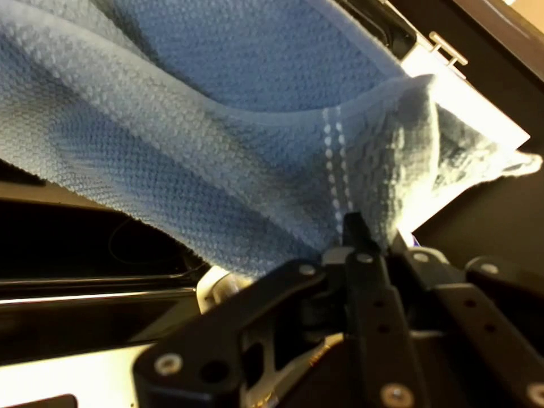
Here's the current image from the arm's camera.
In this picture, how far from the camera is the point at (x=510, y=104)?
roughly 38.7 in
what is distance of the point at (x=71, y=279) to the camera
roughly 24.3 in
Camera-to-point at (x=379, y=249) range?
roughly 5.5 in
Who is nearer to the camera, the point at (x=27, y=367) or the point at (x=476, y=287)?
the point at (x=476, y=287)
What's the camera's distance to the point at (x=288, y=364)?
roughly 4.6 in
What is the distance between the camera and the point at (x=493, y=369)?
roughly 2.9 in
